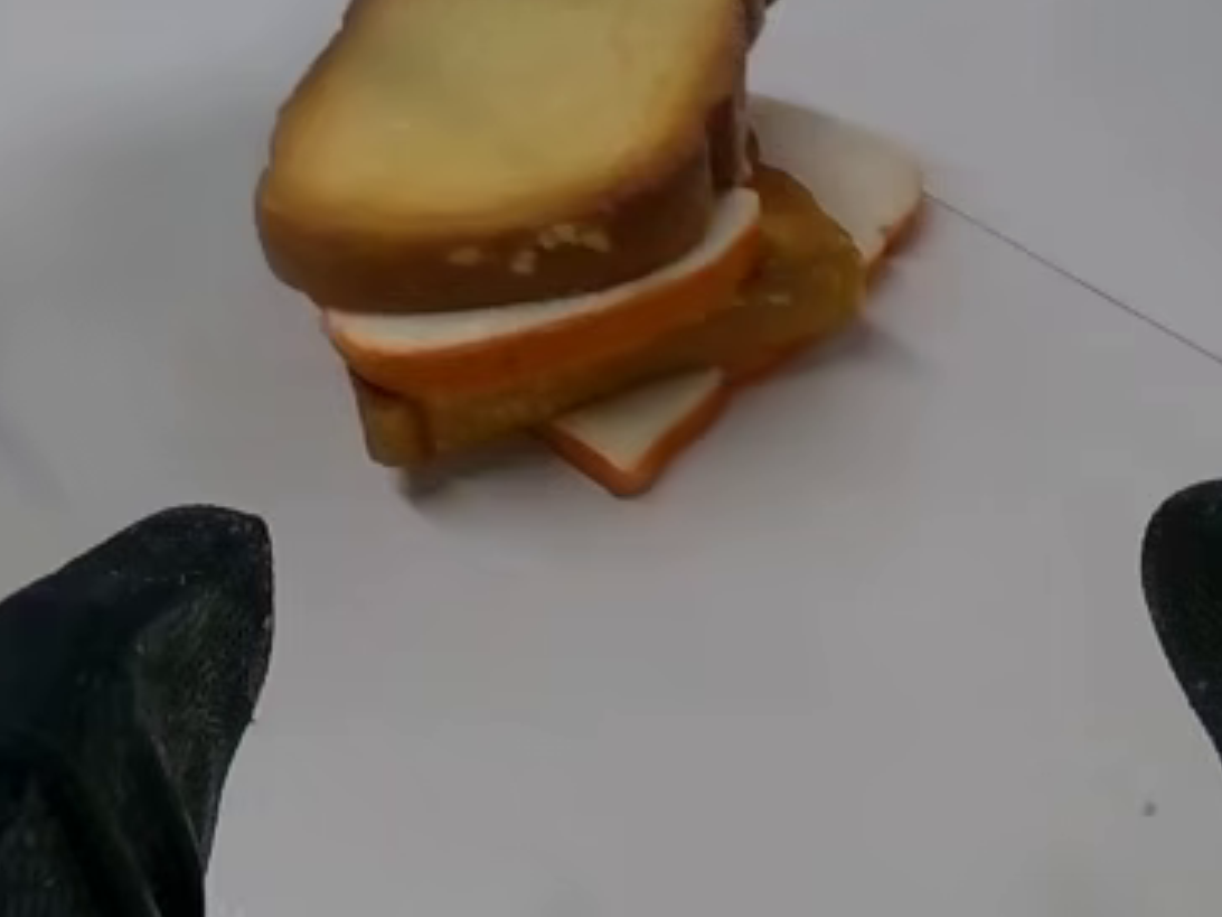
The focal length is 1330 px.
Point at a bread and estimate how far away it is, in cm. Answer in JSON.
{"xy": [511, 136], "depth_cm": 29.2}
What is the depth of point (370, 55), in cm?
33.1
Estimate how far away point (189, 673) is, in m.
0.08
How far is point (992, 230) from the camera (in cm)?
34.1
